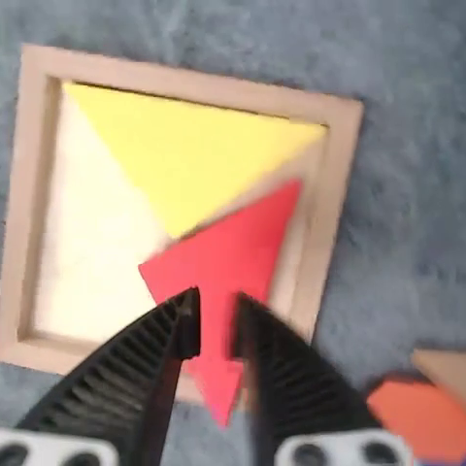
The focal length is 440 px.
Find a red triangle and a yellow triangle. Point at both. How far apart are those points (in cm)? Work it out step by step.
Red triangle: at (228, 259), depth ~ 16.8 cm
Yellow triangle: at (191, 155), depth ~ 16.4 cm
Difference in the image plane ~ 4.1 cm
Depth difference = 16.8 - 16.4 = 0.4 cm
Straight-line distance = sqrt(difference in the image plane**2 + depth difference**2) = sqrt(4.1**2 + 0.4**2) = 4.1 cm
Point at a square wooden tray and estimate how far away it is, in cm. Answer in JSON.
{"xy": [322, 165], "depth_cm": 15.9}
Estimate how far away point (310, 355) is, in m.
0.10
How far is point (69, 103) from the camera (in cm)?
17.0
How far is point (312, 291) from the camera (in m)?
0.17
